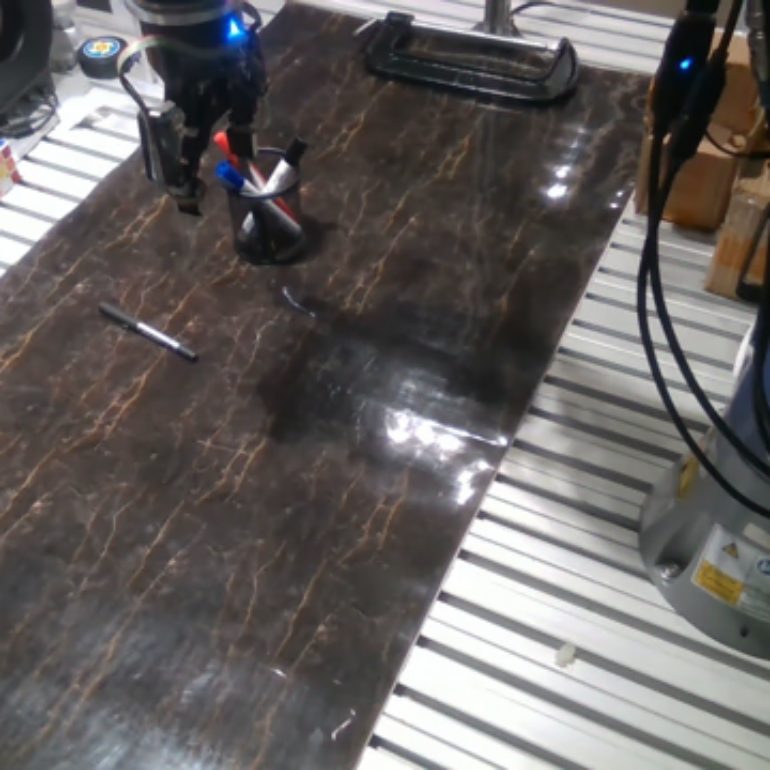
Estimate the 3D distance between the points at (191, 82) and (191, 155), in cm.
5.6
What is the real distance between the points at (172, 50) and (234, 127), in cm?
14.0
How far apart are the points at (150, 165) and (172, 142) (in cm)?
3.1
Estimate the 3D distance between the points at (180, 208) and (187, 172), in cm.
3.9
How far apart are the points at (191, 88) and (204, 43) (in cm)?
4.2
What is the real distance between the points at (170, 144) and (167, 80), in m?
0.05
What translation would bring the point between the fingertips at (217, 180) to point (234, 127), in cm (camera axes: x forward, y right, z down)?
0.8, 1.4, -4.8
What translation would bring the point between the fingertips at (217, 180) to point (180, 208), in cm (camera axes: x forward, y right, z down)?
-3.9, -2.4, 3.1
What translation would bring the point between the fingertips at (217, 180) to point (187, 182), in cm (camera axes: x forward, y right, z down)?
-5.5, -1.7, 1.3
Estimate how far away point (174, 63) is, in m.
0.72
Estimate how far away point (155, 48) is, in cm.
71.9
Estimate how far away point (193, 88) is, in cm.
74.3
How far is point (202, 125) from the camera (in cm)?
75.9
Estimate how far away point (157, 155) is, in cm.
74.4
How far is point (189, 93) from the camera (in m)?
0.74
